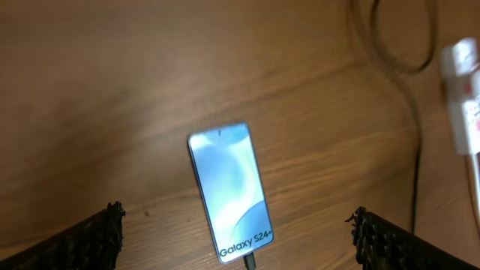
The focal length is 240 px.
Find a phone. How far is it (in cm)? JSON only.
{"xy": [222, 153], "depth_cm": 28.8}
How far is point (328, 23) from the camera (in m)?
0.355
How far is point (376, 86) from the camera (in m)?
0.391
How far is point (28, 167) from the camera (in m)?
0.227
